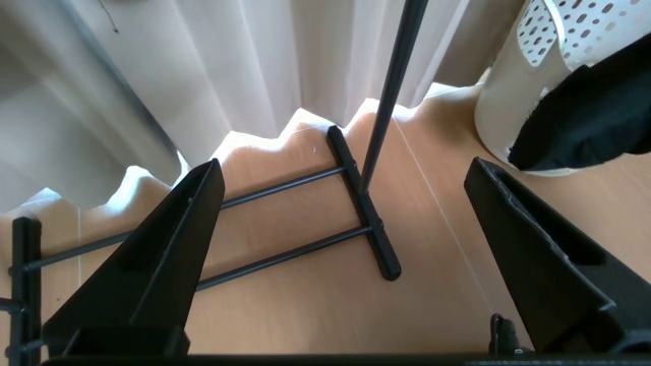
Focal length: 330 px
[request] distance from the spot at pixel <445, 29> to the spot at pixel <322, 193> in millimeters? Reply in plain English.
[reply] Around 453 mm.
[request] Estimate the camera's range to the spot at pixel <402, 277>. Use millimeters. Reply in plain English.
[reply] 751 mm.
[request] Camera-to-spot at pixel <322, 193> range in millimeters? Reply in plain English.
[reply] I'd estimate 837 mm.
[request] Relative to the camera, is the spot at pixel <442, 124> nearer than the spot at pixel <445, 29>? True or false?
[reply] False
[request] What distance is the spot at pixel <222, 331> from the camera at in millimeters? Reply in plain English.
[reply] 705 mm from the camera.
[request] Which has the larger depth value, the spot at pixel <493, 34> or the spot at pixel <145, 140>? Reply in plain English.
[reply] It would be the spot at pixel <493, 34>.
[request] What's the spatial distance between the spot at pixel <145, 140> and the spot at pixel <493, 34> in millimeters? Reply in plain English.
[reply] Somewhere around 815 mm.
